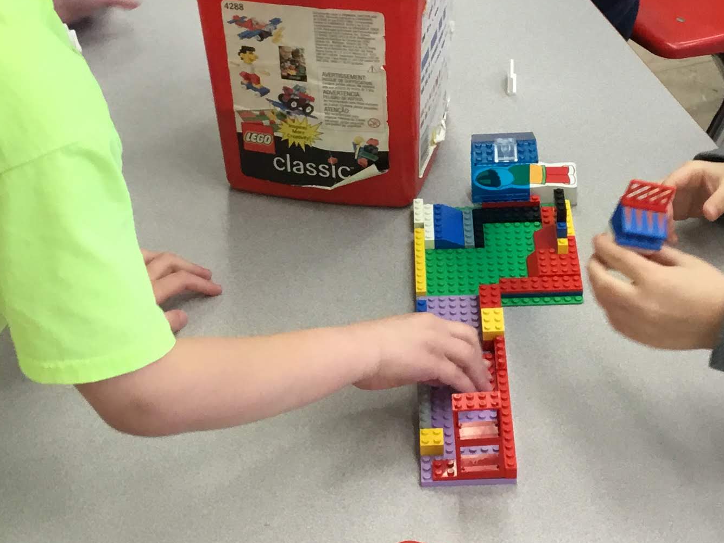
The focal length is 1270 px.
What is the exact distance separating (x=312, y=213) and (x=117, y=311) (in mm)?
386

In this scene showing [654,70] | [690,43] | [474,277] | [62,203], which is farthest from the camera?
[654,70]

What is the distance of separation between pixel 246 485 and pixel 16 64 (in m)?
0.34

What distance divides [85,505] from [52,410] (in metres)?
0.10

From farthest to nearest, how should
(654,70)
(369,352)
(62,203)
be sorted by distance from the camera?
(654,70) → (369,352) → (62,203)

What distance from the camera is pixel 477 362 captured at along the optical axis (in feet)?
3.04

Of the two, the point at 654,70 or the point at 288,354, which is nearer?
the point at 288,354

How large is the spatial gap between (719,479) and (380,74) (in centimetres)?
41

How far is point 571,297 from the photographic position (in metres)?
1.02

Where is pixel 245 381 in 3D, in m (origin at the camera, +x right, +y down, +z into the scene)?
(-0.07, 0.07, 0.84)

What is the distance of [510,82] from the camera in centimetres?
125

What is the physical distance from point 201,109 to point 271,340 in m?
0.44

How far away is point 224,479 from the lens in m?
0.91

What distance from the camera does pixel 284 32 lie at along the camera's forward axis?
1025 millimetres

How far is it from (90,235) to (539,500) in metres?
0.36

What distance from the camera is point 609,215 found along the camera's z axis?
1.09 meters

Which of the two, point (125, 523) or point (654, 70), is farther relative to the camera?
point (654, 70)

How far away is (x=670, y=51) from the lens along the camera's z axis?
5.62 feet

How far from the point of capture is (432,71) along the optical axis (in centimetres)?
109

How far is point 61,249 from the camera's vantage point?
74 cm

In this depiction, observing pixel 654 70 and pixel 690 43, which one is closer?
pixel 690 43

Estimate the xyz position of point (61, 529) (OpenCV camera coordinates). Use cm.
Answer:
(-20, 17, 89)

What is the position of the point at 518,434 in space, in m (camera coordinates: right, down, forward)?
(0.11, 0.12, 0.92)
